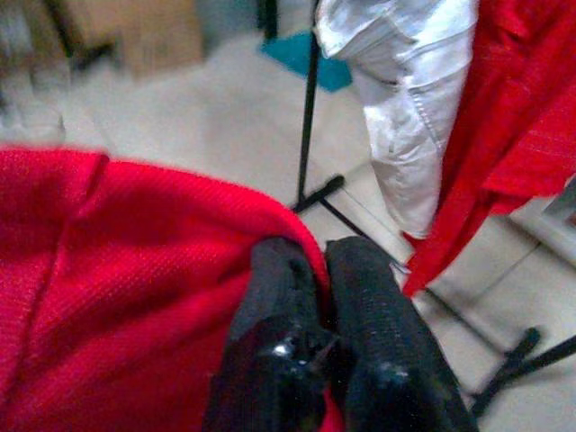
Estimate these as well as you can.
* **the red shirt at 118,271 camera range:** 8 centimeters.
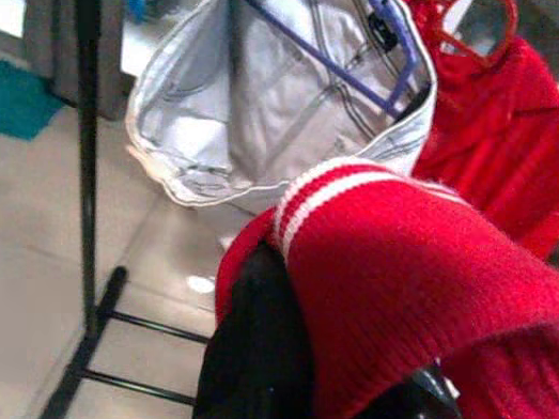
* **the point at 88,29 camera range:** 44 centimeters.
